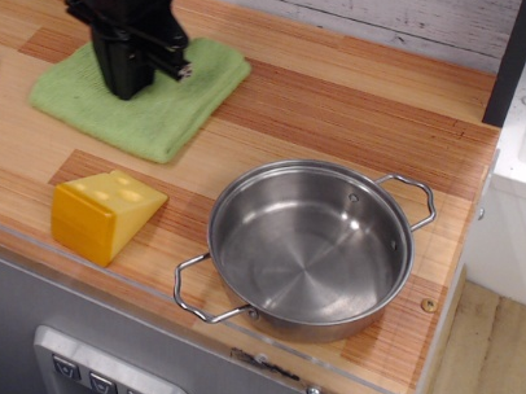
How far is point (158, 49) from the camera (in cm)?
46.6
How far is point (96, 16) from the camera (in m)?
0.483
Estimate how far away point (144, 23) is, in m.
0.455
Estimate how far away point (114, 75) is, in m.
0.506
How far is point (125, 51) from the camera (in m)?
0.466
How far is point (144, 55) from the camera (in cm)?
47.2
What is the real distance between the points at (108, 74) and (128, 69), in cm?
3.0
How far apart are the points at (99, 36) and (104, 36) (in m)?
0.004
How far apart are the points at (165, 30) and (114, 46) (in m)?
0.038
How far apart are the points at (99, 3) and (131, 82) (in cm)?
5.3
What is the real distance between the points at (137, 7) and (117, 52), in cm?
3.2
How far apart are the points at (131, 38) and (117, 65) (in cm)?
2.2
